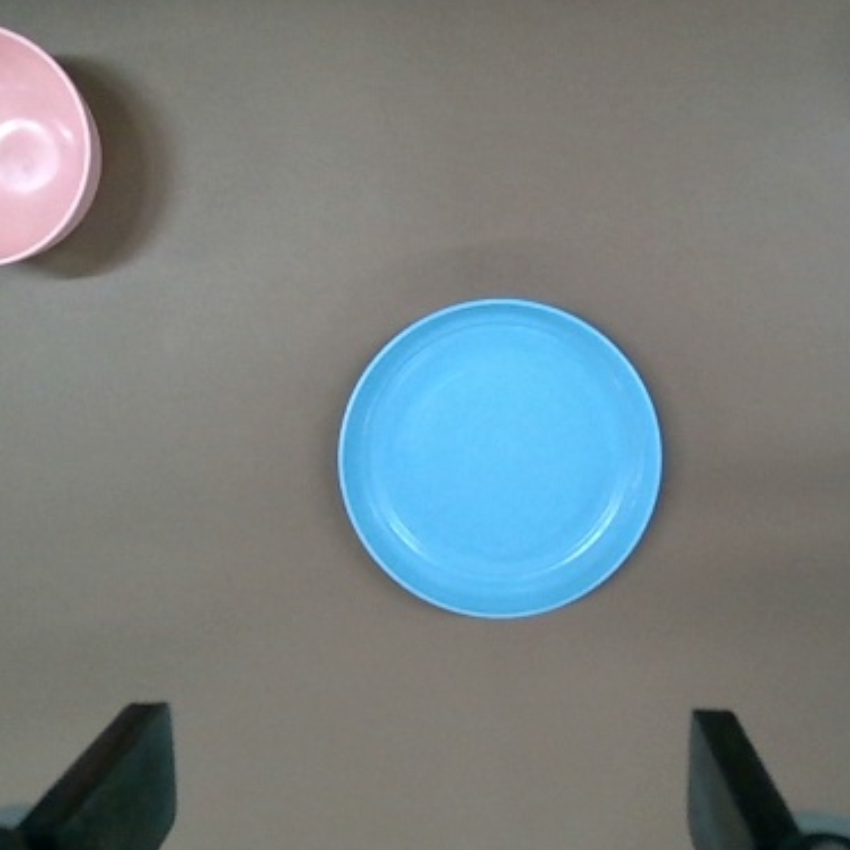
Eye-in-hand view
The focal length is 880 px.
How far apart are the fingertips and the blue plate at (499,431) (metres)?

The gap is 0.394 m.

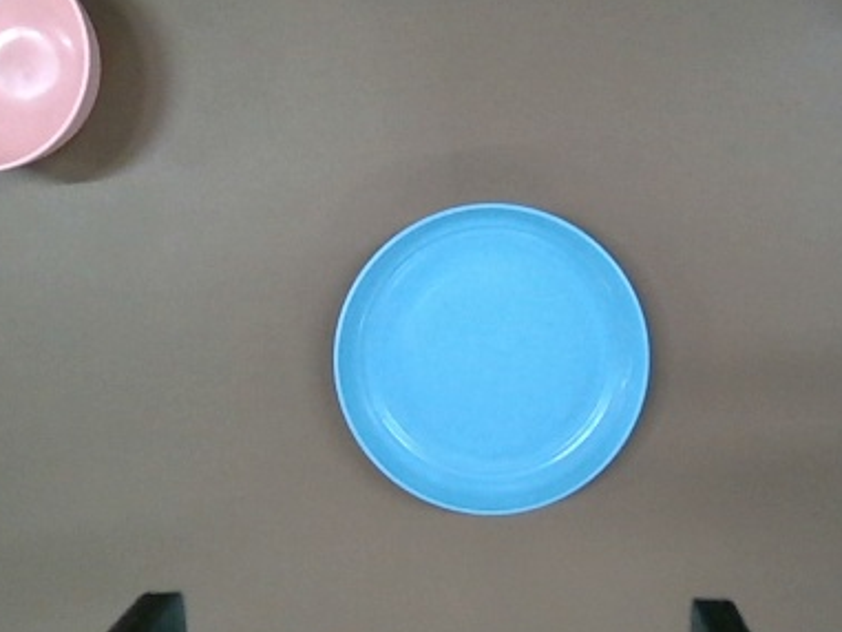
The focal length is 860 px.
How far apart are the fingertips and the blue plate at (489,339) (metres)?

The gap is 0.393 m.

